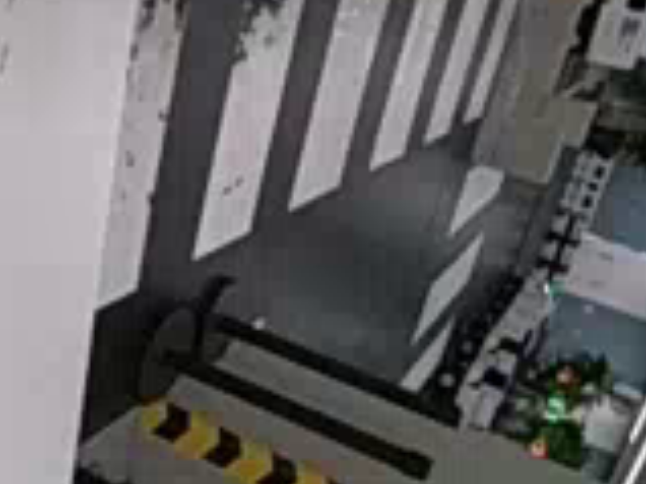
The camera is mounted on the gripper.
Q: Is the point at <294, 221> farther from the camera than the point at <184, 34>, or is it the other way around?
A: The point at <294, 221>.
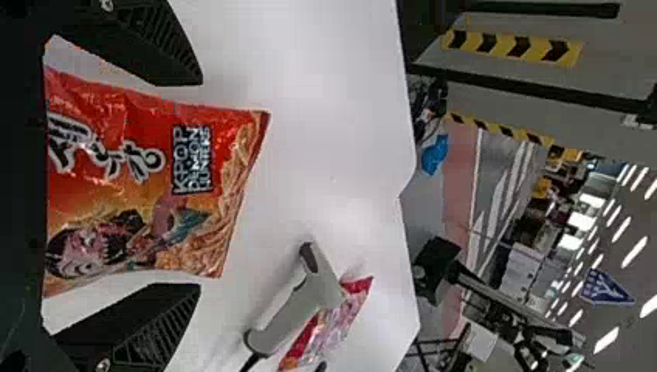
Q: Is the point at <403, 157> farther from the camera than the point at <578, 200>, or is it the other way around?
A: The point at <578, 200>.
